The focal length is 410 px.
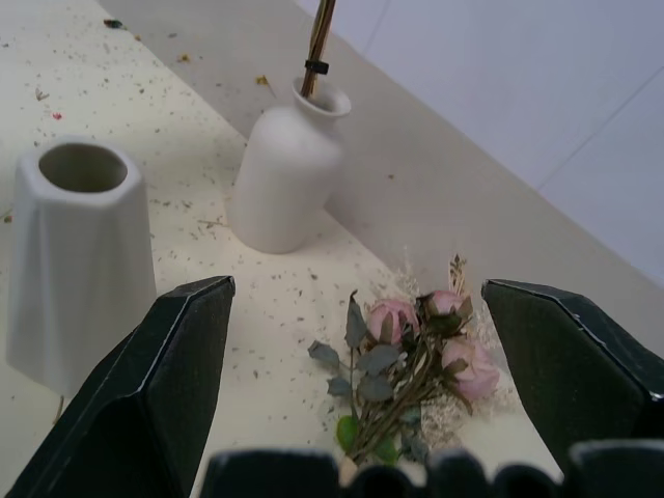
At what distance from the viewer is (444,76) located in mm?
661

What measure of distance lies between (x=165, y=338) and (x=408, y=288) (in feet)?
1.270

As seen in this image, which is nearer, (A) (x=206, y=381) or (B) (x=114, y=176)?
(A) (x=206, y=381)

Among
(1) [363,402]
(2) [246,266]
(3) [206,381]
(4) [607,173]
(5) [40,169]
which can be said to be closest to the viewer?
(3) [206,381]

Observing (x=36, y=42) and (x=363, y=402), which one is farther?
(x=36, y=42)

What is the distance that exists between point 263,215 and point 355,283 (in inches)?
4.90

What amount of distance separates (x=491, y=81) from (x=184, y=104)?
1.495 feet

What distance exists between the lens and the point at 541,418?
0.080 meters

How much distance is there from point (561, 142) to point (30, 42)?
69.4 cm

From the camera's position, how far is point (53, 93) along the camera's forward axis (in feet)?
1.301

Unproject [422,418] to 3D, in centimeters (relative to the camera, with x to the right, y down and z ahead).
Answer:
(7.9, 14.0, 33.6)

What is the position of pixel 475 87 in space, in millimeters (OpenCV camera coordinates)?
(235, -255, 643)

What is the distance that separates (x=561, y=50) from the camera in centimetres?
56.3

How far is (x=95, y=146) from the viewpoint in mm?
176

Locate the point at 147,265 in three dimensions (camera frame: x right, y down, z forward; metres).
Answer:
(-0.092, 0.008, 0.209)

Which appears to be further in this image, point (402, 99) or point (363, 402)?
point (402, 99)

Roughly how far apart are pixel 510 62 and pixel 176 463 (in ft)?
2.257

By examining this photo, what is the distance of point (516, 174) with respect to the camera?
66.0cm

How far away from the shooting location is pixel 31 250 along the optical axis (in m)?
0.171

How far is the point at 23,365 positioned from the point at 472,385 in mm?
284

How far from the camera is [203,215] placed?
1.251 feet

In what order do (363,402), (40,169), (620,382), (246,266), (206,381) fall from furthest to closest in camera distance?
(246,266) > (363,402) > (40,169) > (206,381) > (620,382)

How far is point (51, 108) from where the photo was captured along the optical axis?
38.4 centimetres
